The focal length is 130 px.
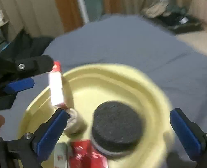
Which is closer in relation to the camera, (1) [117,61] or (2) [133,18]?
(1) [117,61]

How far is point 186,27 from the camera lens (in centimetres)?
120.1

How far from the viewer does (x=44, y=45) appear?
22.61 inches

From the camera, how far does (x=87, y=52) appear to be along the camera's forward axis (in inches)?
19.02

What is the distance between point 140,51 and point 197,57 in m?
0.187

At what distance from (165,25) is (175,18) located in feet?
0.708

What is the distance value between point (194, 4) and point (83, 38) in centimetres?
176.4

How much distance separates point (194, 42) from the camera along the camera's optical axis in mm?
1147

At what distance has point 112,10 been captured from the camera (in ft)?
5.716

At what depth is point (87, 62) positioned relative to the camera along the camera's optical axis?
42.9cm

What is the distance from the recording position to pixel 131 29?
1.764ft

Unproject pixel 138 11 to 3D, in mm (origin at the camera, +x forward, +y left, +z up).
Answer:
(1726, -520, 1127)

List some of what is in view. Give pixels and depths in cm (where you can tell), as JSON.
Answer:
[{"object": "yellow tray", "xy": [149, 84]}, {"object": "grey bed", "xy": [137, 39], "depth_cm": 46.3}]

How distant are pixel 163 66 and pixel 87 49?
0.968 feet

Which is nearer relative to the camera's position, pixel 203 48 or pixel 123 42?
pixel 123 42

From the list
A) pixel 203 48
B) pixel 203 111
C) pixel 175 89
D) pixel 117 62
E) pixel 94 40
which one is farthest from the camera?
pixel 203 48

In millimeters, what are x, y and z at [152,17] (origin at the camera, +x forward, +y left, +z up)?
(1553, -678, 933)

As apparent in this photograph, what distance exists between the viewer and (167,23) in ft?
4.275
